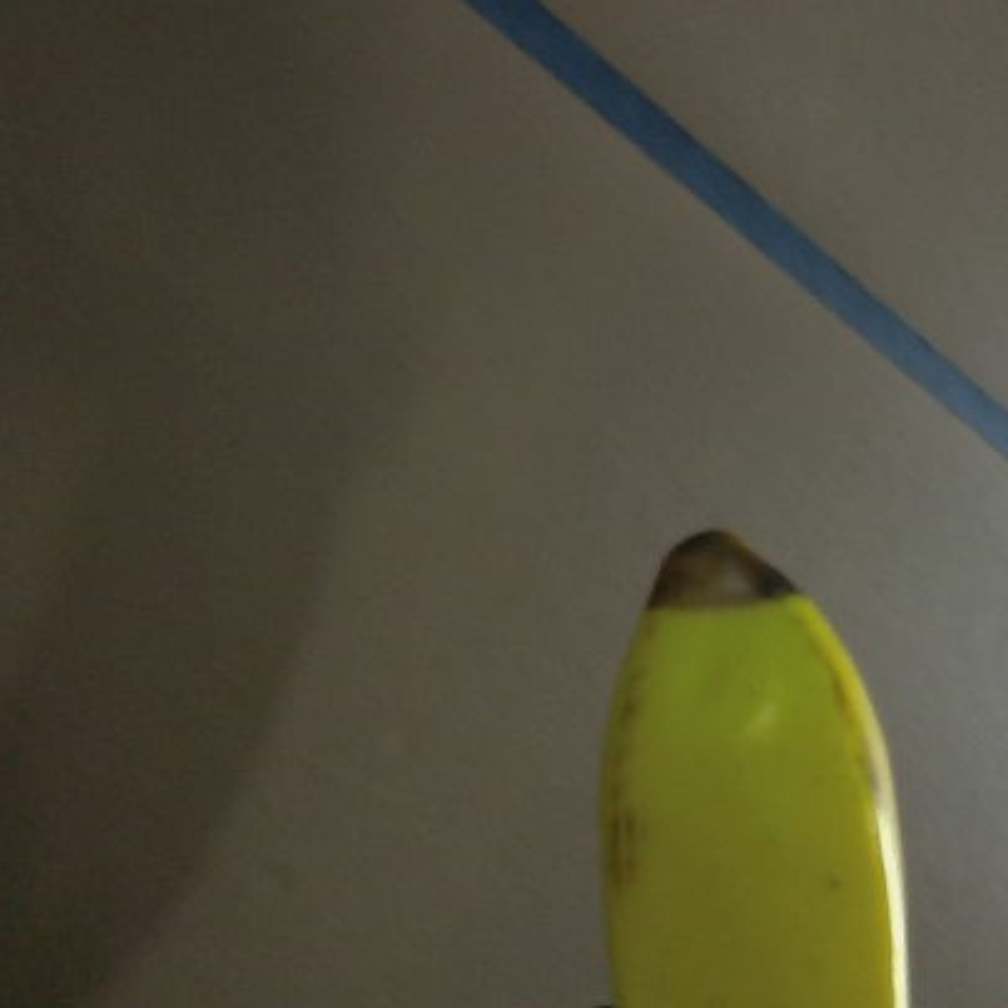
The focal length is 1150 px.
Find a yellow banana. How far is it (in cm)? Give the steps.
Location: (751, 810)
Edge pixels: (601, 798), (889, 785)
Apparent size = √((889 - 601)² + (798 - 785)²) = 288 px
Physical size ≈ 3.2 cm
Distance from the camera = focal length × physical size / apparent size = 1150 × 3.2 / 288 = 12.8 cm
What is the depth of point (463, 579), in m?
0.246
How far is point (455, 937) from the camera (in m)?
0.258
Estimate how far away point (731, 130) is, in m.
0.262
